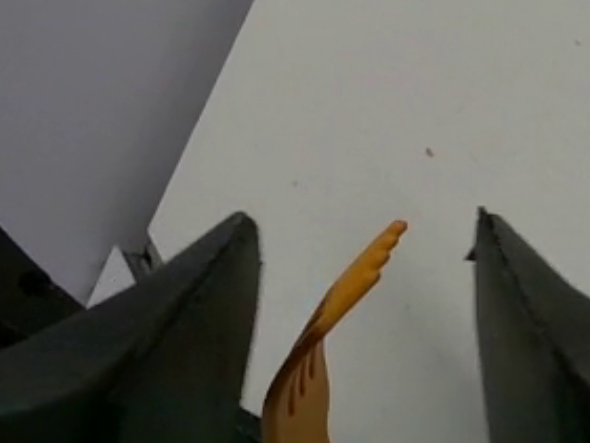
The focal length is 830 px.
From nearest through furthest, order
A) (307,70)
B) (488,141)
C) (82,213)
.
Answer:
(488,141)
(307,70)
(82,213)

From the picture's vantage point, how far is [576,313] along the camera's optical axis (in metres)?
0.095

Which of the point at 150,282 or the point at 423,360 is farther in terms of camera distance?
the point at 423,360

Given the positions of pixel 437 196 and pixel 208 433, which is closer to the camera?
pixel 208 433

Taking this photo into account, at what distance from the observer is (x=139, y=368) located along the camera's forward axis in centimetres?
8.7

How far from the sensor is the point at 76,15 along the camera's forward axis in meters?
0.620

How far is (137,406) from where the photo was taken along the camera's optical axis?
86 millimetres

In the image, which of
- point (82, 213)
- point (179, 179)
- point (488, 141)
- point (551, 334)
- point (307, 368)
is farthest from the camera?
point (82, 213)

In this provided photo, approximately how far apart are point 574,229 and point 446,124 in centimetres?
10.3

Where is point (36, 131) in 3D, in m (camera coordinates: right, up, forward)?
(-0.196, 0.071, 0.657)

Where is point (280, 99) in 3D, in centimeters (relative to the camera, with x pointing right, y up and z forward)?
(-0.9, 8.3, 56.1)

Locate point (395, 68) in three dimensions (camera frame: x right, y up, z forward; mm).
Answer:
(58, 88, 465)

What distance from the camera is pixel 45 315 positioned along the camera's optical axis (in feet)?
0.600

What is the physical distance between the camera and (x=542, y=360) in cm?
8.3

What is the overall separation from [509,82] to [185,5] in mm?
335

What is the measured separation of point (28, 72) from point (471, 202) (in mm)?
379

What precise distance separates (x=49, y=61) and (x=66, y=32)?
0.085 ft

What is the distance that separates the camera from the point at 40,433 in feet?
0.213

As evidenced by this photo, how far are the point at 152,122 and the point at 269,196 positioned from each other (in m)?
0.183

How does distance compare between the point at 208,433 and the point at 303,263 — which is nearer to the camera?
the point at 208,433

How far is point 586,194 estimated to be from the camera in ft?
1.122

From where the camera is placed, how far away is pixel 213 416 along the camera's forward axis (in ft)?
0.392

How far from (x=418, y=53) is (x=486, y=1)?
53mm
